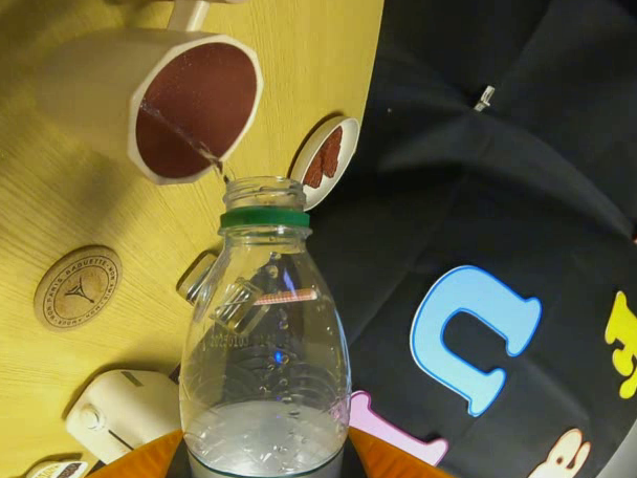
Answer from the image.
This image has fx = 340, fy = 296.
camera to the stamped emblem located at (x=77, y=288) distance pls
Roughly is fine.
Looks like 10 in.

Estimate how far from the lens the point at (x=532, y=190) is. Roughly is fine.
It's about 31 in away.

What is the distance between the camera and the point at (x=145, y=196)? Roughly is fine.
Roughly 11 in.

From the viewpoint of this shot, is the point at (x=191, y=387) under 6 in away? Return a boolean.
true

Estimate, in the real 3D scene, the distance from the point at (x=145, y=196) to the stamped emblem located at (x=77, y=288). Roughly is fine.
Estimated: 5 in.

Measure how much further back the point at (x=541, y=247) is relative to the point at (x=134, y=294). Roughly is fine.
The point at (x=541, y=247) sits 16 in further back.

